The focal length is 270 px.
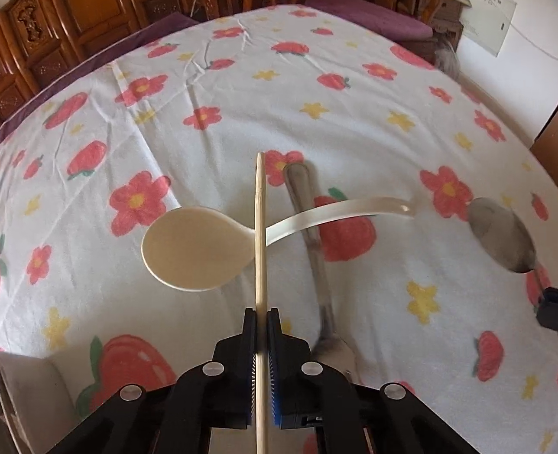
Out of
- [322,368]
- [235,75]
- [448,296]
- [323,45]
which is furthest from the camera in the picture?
[323,45]

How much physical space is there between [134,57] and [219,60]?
0.568ft

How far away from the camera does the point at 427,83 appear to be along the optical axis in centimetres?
27.0

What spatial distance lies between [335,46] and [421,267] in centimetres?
31.7

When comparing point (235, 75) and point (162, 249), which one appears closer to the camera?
point (162, 249)

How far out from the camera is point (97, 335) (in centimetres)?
13.1

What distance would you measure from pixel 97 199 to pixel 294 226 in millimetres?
161

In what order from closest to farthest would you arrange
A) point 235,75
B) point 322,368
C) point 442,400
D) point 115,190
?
point 322,368 < point 442,400 < point 115,190 < point 235,75

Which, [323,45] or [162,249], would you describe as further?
[323,45]

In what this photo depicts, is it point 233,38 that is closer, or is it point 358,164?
point 358,164

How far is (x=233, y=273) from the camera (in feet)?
0.455

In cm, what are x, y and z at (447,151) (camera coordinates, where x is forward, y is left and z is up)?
(20.7, -15.9, 7.4)

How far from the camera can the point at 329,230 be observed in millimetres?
166

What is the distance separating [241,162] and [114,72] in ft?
1.011

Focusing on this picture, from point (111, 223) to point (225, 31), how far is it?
14.14 inches

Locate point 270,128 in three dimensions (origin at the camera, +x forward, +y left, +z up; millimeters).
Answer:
(212, 6, 83)

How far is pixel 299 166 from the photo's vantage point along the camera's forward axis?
0.190m

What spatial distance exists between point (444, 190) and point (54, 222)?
0.330 metres

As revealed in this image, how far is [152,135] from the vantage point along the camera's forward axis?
21.3cm

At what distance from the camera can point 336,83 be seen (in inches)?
9.83

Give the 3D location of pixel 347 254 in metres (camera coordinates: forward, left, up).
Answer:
(0.158, -0.042, -0.016)

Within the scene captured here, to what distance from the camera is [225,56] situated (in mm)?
286

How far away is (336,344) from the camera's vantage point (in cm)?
13.3
